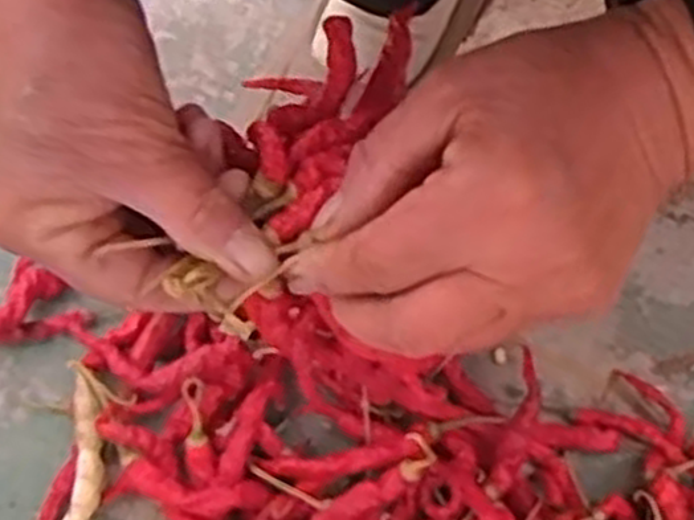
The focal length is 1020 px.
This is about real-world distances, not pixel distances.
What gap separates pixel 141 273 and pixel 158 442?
0.516 feet

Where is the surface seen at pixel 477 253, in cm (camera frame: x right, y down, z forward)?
(3.3, -0.1, 25.4)

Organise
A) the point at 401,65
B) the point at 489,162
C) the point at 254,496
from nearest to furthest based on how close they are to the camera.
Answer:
the point at 489,162, the point at 401,65, the point at 254,496

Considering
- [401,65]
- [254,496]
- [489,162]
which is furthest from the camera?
[254,496]

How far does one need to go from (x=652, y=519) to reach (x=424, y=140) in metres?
0.23

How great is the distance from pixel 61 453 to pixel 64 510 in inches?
1.08

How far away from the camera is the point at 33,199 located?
0.28 m

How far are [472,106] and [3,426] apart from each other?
30.2cm

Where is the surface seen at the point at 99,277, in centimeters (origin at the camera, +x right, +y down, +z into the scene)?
(-7.0, 0.5, 29.2)

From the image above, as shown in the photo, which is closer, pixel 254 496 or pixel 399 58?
pixel 399 58

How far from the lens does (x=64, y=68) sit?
10.96 inches

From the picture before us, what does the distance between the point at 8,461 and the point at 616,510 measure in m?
0.27

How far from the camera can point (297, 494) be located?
0.43 m

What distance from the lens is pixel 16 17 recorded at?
28.0 cm

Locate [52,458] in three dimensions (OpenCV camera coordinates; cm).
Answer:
(-13.2, 9.0, 45.8)

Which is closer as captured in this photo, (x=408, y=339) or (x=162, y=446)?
(x=408, y=339)

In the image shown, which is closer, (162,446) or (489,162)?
(489,162)

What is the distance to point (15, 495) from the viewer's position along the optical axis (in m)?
0.45

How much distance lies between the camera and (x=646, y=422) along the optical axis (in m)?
0.44

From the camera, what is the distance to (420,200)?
0.26m

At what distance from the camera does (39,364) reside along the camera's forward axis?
18.80 inches

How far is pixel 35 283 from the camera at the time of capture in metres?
0.48
